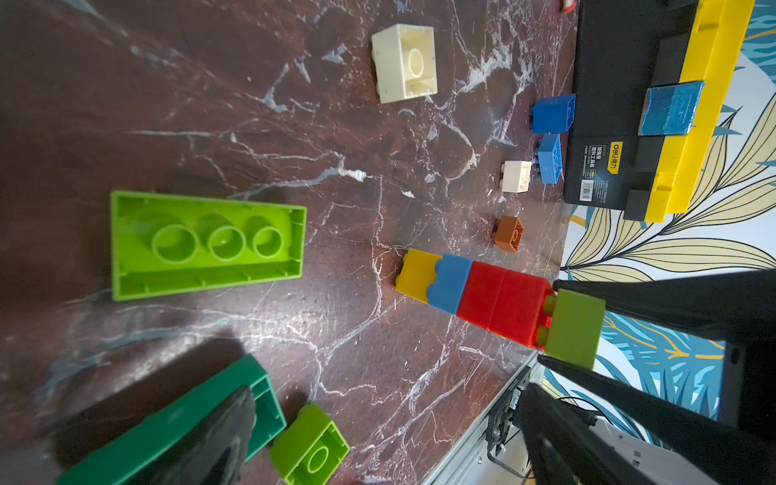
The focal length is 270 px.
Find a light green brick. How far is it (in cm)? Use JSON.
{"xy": [574, 330], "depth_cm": 12.8}
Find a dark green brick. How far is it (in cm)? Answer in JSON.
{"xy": [176, 415], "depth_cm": 10.2}
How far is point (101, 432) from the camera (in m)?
0.10
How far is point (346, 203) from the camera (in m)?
0.16
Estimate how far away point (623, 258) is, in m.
0.64
